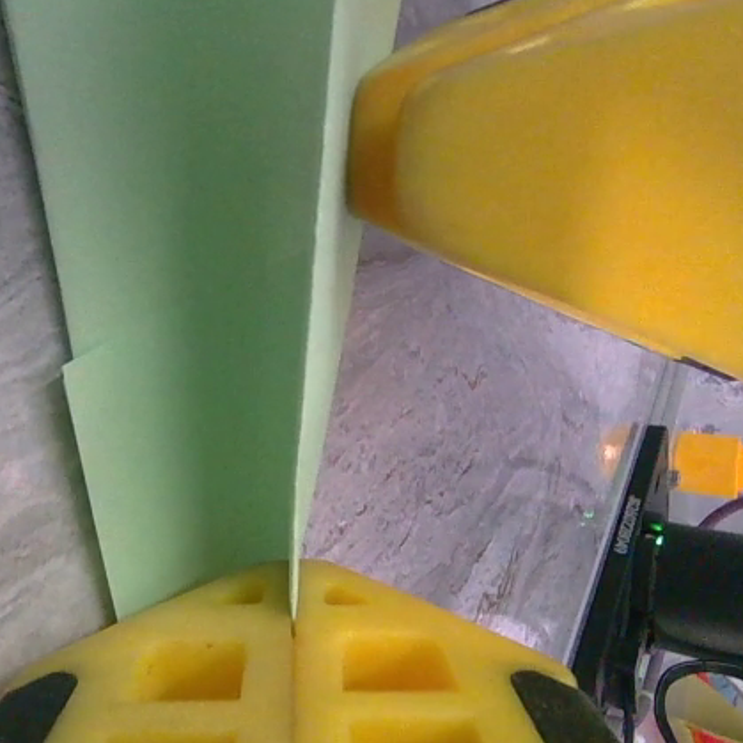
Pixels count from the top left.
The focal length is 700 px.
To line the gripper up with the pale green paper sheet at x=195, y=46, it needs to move 0.4 inches left.
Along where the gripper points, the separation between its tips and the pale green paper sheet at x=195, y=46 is 0.4 inches.
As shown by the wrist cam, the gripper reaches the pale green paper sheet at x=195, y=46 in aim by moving up.
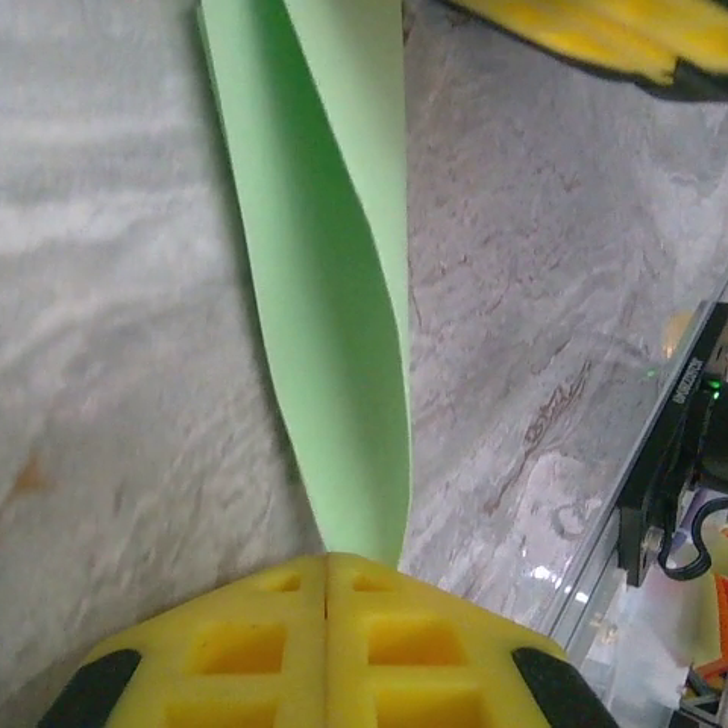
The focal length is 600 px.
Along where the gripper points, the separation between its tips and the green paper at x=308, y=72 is 0.7 inches.
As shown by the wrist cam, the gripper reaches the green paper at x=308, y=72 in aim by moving up.
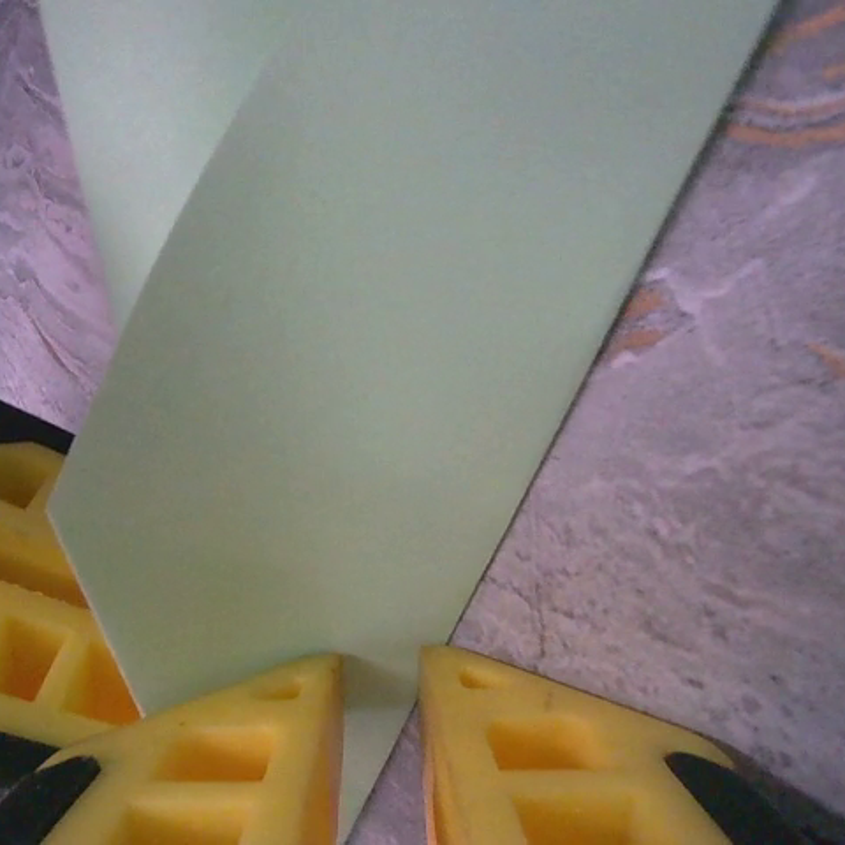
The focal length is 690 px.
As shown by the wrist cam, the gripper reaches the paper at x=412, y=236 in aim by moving up.
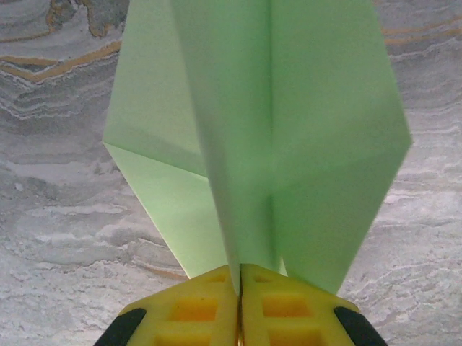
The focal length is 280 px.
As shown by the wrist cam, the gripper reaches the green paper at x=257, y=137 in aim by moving up.
